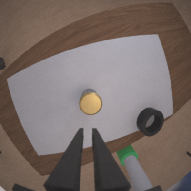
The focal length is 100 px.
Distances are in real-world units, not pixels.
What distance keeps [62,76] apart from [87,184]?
2129 millimetres

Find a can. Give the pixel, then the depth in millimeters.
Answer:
[90, 102], 225 millimeters

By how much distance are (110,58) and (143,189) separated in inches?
17.80

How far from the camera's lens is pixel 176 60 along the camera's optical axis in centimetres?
36.9

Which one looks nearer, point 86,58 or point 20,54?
point 86,58

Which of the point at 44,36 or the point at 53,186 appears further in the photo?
the point at 44,36

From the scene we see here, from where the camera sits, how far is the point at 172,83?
38.2 centimetres

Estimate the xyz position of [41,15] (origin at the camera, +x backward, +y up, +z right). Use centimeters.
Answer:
(-100.1, 115.3, -74.7)

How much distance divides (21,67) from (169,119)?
6.396 feet

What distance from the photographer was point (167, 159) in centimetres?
155.4

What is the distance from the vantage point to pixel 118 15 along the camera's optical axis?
32.3 centimetres

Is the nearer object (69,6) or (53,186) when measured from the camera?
(53,186)

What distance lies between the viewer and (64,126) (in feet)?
1.20

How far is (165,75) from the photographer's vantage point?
0.37 metres

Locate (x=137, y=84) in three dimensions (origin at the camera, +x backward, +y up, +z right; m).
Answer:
(-0.368, 0.040, 0.160)

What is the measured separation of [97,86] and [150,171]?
7.744 feet

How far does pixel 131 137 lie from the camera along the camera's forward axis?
0.40 m

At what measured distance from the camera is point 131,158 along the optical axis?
0.36 metres
